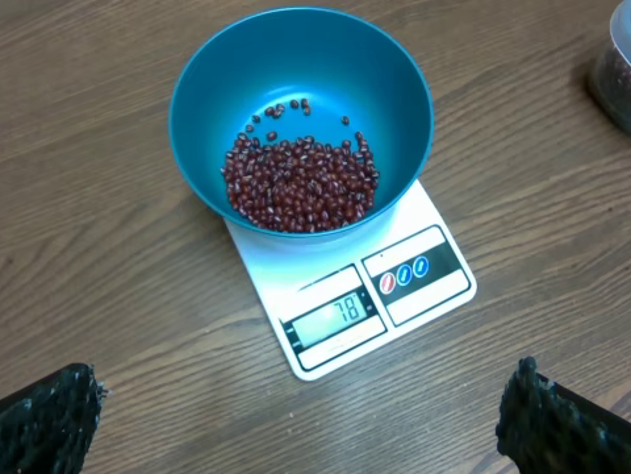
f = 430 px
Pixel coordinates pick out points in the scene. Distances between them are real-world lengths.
the spot at (607, 46) to the spot at (70, 174) dist - 0.469 metres.
foreground pick, the spot at (483, 100) vs the spot at (346, 266) - The spot at (346, 266).
distance the spot at (475, 55) to the spot at (268, 435) - 0.384 metres.
deeper of the spot at (268, 435) and the spot at (607, 46) - The spot at (607, 46).
the spot at (598, 252) z distance from camera - 0.351 metres.
the spot at (475, 55) depth estimate - 0.414 metres.
the spot at (70, 174) depth value - 0.368 metres.
d(the spot at (598, 252), the spot at (483, 100)) - 0.165 metres.
